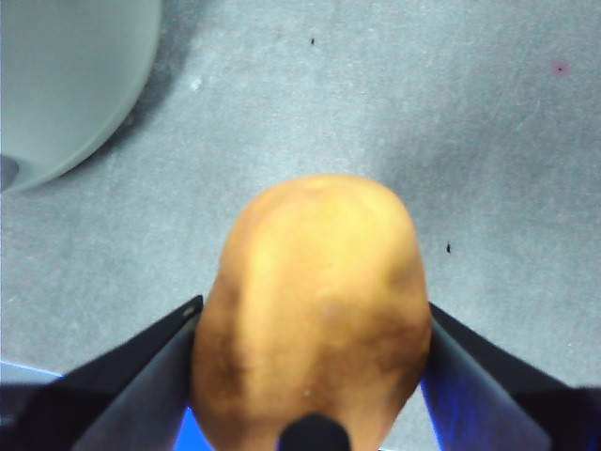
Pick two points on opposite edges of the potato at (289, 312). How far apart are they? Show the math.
Real span ≈ 5.6 cm
Opposite edges: (202, 312), (429, 312)
Apparent span = 429 − 202 = 227 px
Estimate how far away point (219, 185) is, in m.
0.29
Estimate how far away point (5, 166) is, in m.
0.24
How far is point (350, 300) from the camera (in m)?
0.09
